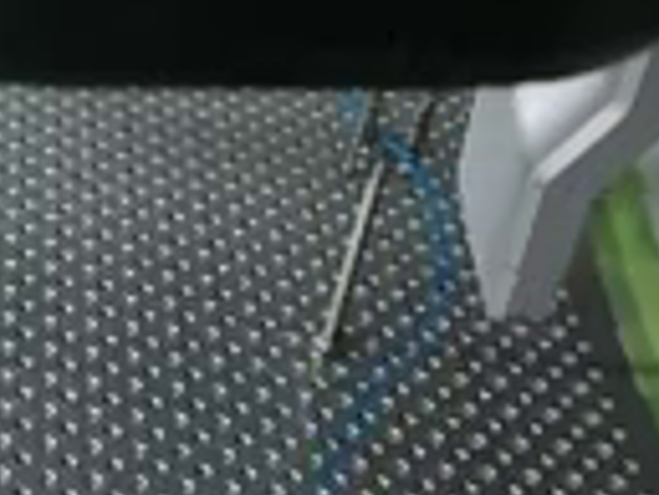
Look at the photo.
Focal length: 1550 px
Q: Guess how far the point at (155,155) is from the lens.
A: 860 millimetres
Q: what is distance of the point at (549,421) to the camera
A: 759 millimetres
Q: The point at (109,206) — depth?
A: 815 millimetres
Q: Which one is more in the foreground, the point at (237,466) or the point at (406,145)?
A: The point at (237,466)
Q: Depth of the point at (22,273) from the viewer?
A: 758 millimetres
